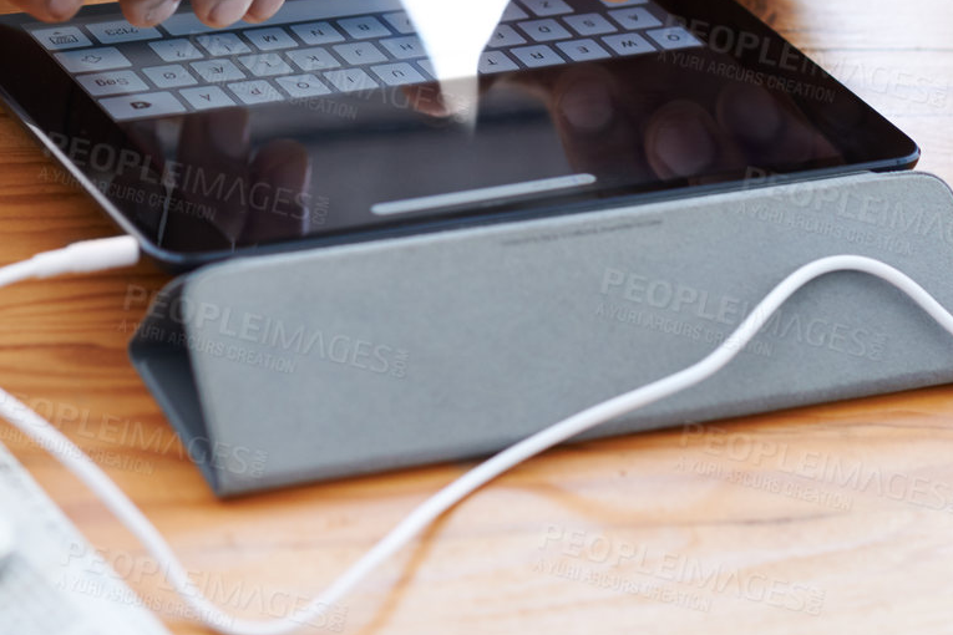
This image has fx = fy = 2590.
Prompt: Find the distance between the digital tablet seen at (422,107) and the camera. Give it in mm.
Response: 637 millimetres

Prompt: From the camera, how far is the grey tablet stand seen at (551,326)? Give it in mm.
Response: 572 millimetres

Prompt: What's the depth to pixel (186,163)? Give it in mm.
Response: 604 millimetres

Prompt: In this picture, how far from the camera is pixel (586,277)? Give it in mm.
Response: 581 millimetres

Prompt: Looking at this photo, what's the depth of pixel (850,269)? Give it in mm.
Response: 601 millimetres

Prompt: I'd like the distance from the camera to pixel (525,157). Give it in mm.
Response: 622 millimetres

Prompt: How far would I have to move to get from the grey tablet stand seen at (551,326) to the digital tablet seen at (422,107) in a straight line? Give it in mm.
Response: 83 millimetres

